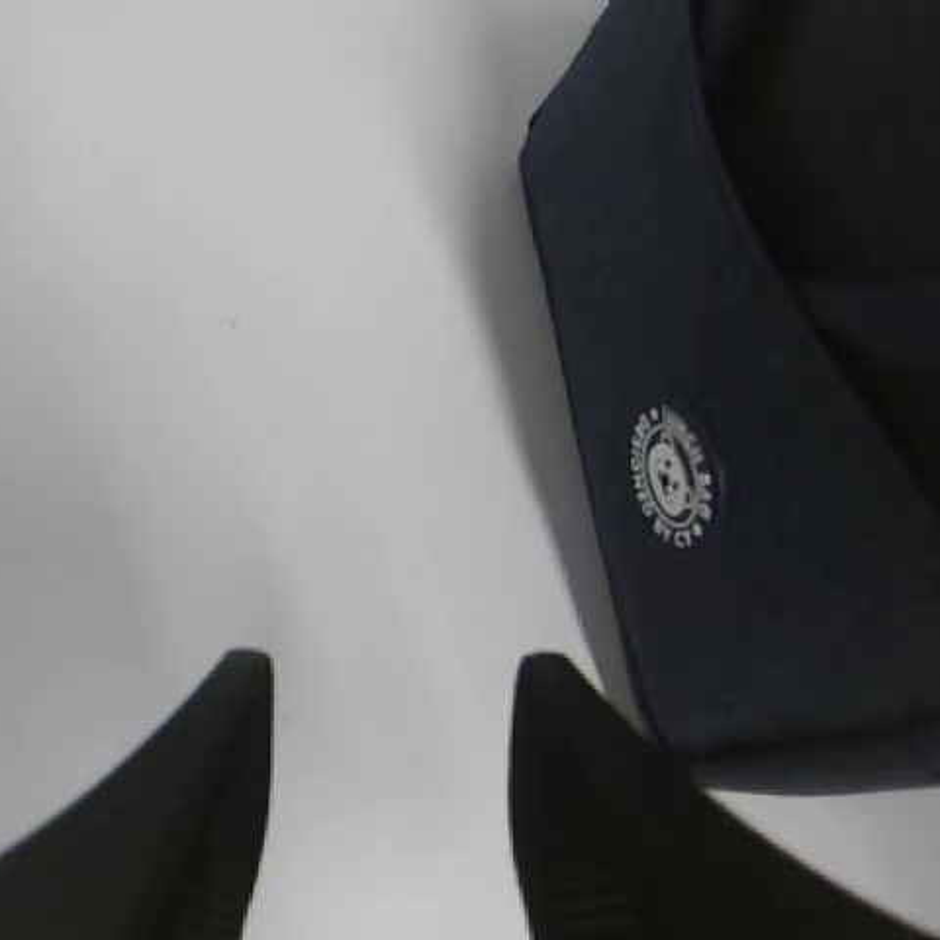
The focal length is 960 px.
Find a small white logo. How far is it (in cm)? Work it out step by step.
Position in the image: (674, 480)
Edges: (647, 412), (694, 541)
Size in the image = √((694 - 647)² + (541 - 412)²) = 137 px
True size ≈ 3.5 cm
Distance from the camera = focal length × true size / size in the image = 960 × 3.5 / 137 = 24.5 cm
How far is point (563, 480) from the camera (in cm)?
31.0
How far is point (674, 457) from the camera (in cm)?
23.7
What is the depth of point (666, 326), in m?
0.236
